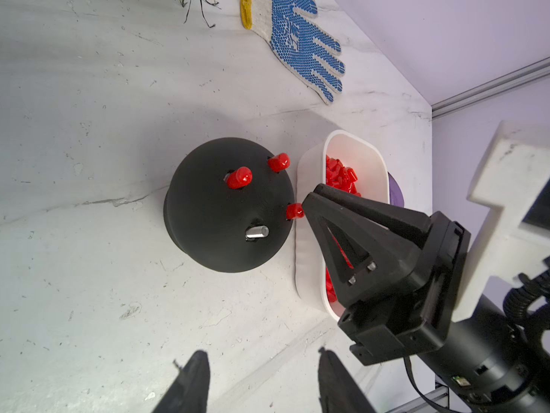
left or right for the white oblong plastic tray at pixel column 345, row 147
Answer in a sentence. In the photo, the white oblong plastic tray at pixel column 345, row 147 is found to the right of the gripper.
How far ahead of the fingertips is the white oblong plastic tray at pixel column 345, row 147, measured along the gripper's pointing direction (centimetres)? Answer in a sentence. The axial distance from the jaws to the white oblong plastic tray at pixel column 345, row 147 is 34.1 centimetres.
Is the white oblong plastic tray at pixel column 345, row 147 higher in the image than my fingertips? Yes.
